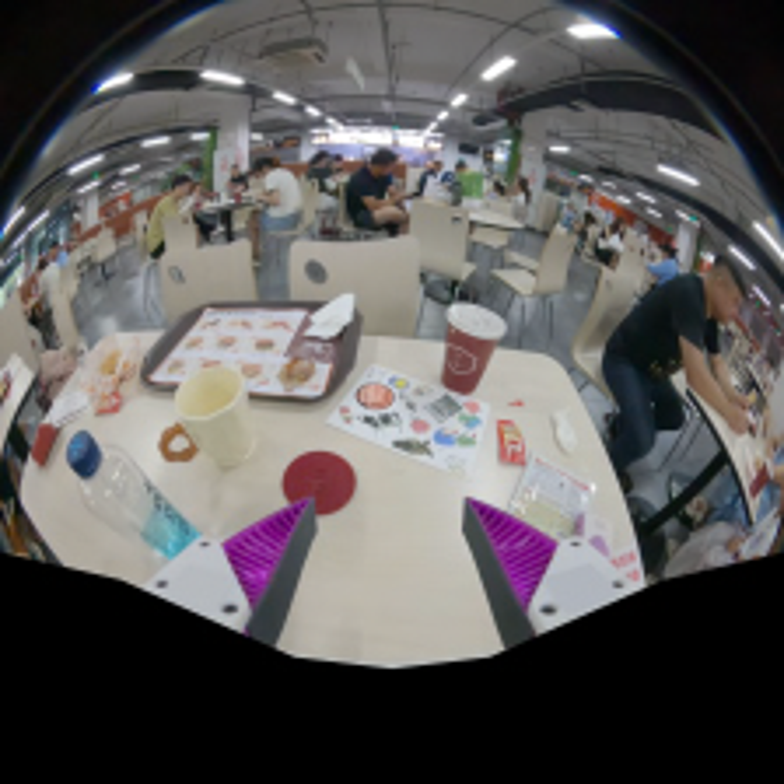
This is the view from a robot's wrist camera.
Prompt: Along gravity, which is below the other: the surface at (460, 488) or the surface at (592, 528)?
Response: The surface at (460, 488).

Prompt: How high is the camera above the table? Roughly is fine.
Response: About 33 centimetres.

